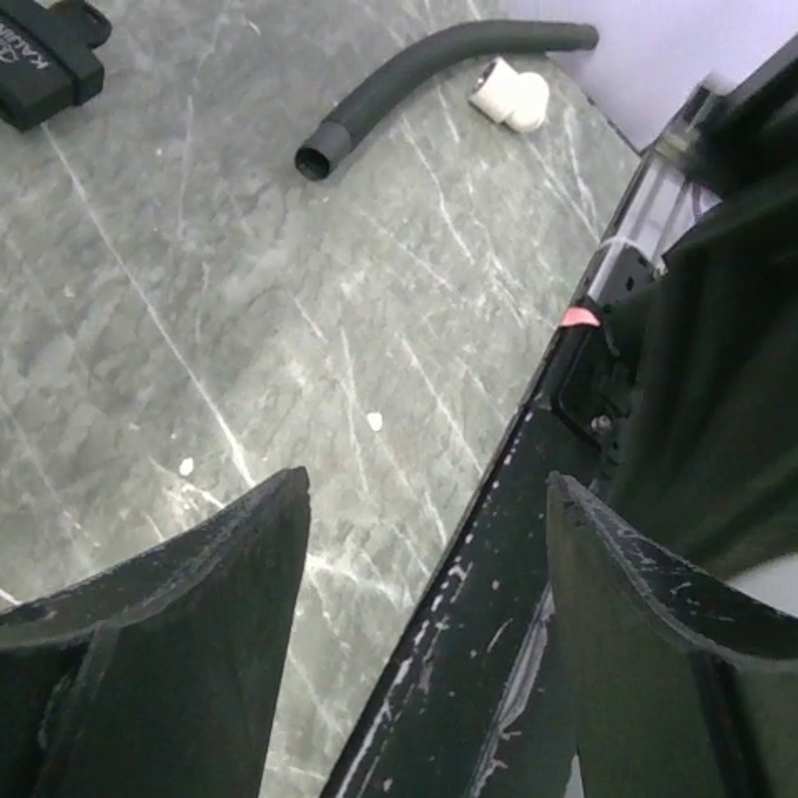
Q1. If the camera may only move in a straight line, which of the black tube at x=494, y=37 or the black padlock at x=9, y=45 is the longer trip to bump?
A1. the black tube

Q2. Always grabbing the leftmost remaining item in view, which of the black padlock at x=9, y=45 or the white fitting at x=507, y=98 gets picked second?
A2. the white fitting

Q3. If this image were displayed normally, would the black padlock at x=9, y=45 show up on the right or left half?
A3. left

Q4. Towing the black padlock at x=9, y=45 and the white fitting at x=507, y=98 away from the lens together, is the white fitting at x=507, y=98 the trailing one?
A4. no

